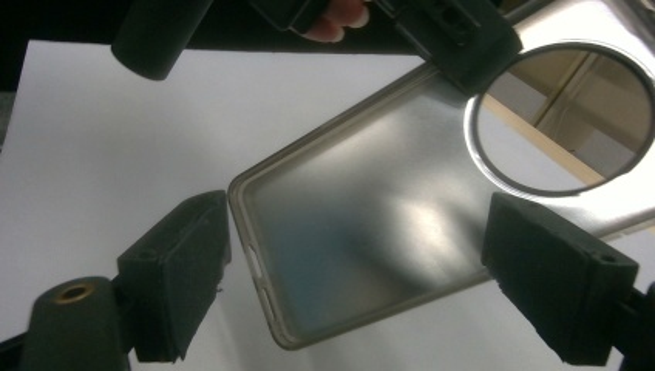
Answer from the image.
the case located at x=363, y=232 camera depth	0.136 m
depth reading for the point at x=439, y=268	0.128 m
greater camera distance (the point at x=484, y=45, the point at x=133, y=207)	the point at x=133, y=207
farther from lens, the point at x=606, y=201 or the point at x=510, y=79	the point at x=510, y=79
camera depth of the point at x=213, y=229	0.085 m
